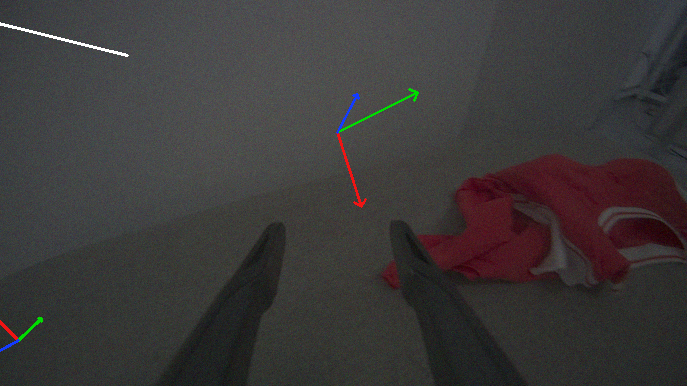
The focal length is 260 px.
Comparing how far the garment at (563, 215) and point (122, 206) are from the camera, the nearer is the garment at (563, 215).
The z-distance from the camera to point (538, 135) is 21.5 in.
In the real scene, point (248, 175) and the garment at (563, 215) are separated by 19.6 in, point to point.
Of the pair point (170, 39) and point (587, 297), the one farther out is point (170, 39).
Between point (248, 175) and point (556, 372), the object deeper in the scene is point (248, 175).
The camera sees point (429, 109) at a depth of 24.8 in.
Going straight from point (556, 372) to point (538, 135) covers 20.1 in.
